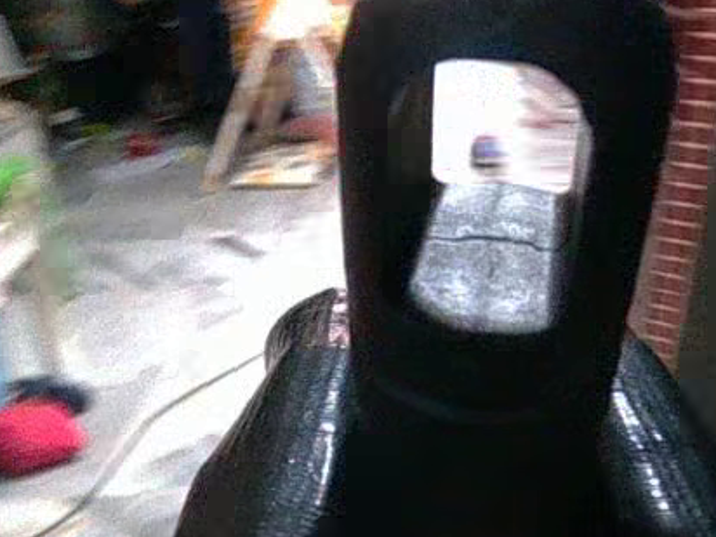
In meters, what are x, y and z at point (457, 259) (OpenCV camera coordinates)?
(0.009, -0.001, 0.065)

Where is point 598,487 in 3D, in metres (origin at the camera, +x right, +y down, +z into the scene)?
(0.021, 0.020, 0.061)

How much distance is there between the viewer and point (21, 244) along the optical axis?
3.825ft

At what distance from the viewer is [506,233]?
0.068 m

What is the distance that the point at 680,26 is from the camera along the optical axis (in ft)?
1.897

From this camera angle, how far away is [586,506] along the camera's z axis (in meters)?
0.062

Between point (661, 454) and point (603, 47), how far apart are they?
0.034 m

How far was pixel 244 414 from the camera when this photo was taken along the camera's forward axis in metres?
0.066

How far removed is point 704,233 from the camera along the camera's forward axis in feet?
2.020

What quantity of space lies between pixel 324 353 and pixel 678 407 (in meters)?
0.034

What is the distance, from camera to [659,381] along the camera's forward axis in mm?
67

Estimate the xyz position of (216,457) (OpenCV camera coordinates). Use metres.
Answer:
(-0.012, 0.017, 0.062)

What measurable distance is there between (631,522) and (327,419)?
0.027m

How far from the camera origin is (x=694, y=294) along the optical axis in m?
0.648

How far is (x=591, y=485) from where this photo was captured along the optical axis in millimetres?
62
